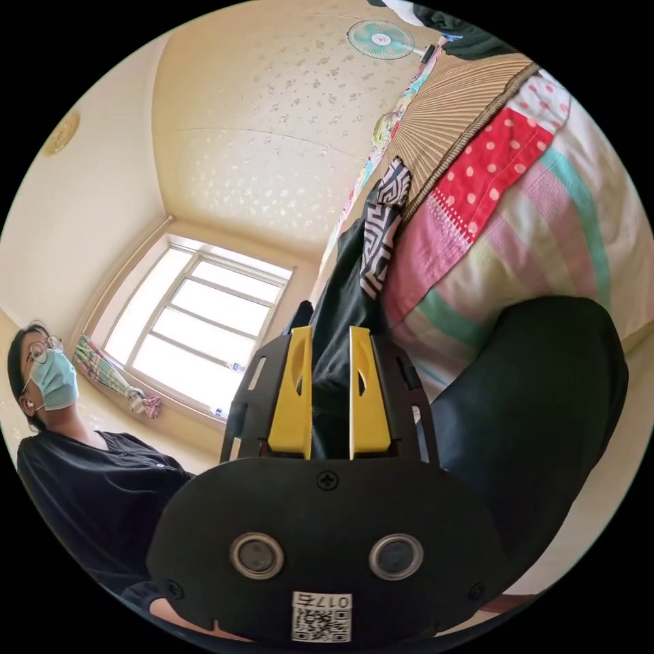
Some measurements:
How far is the point at (199, 338) from the point at (173, 255) in m?
1.43 m
How far is the point at (244, 214) from the point at (191, 437) in m?
2.36 m
How far is the point at (227, 343) from the point at (192, 422) in m?
0.85 m
Tell me the distance from the viewpoint to the point at (227, 343). Give it in m.
1.83 m
The point at (244, 214) — depth in m?
1.84 m
Find the distance between the point at (237, 251) and the camera. Give it in m.
2.06 m
